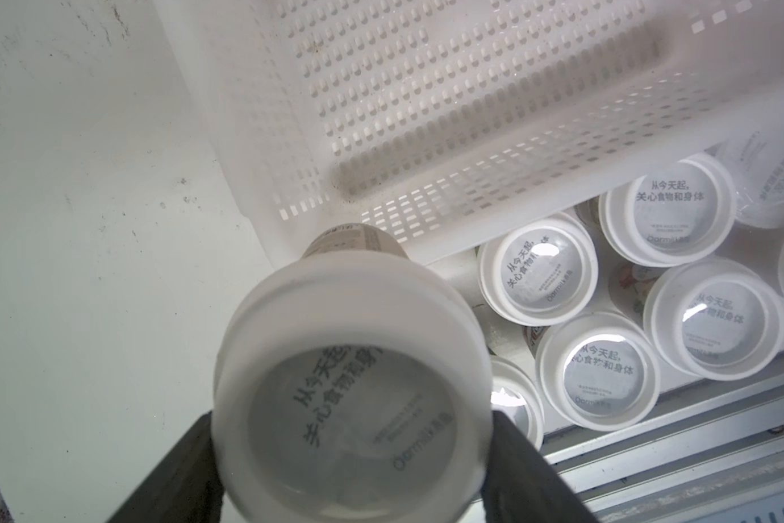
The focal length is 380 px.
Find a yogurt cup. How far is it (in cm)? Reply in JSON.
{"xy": [599, 375], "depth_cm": 24.9}
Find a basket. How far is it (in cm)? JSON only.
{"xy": [451, 50], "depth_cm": 29.6}
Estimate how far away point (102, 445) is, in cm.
35.7
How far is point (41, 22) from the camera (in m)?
0.324
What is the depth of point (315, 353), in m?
0.084
